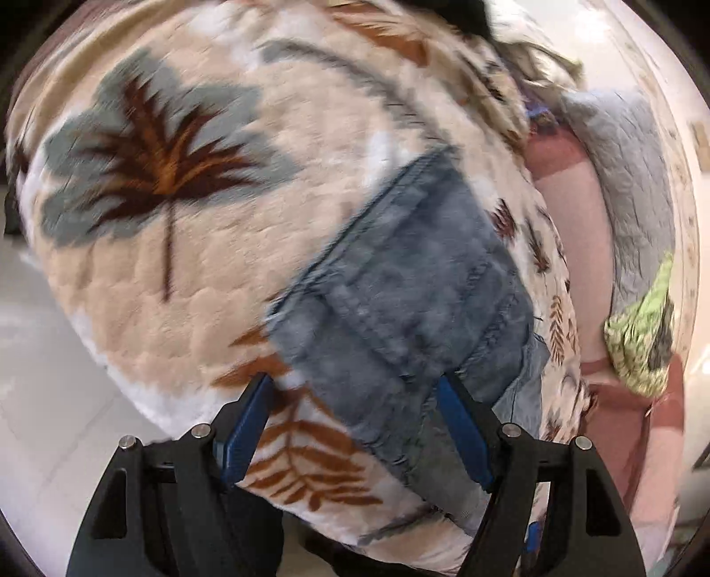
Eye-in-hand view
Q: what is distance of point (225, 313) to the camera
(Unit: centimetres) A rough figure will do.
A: ~11 centimetres
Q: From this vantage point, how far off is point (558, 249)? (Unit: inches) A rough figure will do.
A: ~20 inches
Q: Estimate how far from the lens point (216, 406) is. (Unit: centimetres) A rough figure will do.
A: ~11 centimetres
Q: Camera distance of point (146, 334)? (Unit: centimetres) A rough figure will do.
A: ~9 centimetres
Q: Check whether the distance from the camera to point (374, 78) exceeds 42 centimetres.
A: no
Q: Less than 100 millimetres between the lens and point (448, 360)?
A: no
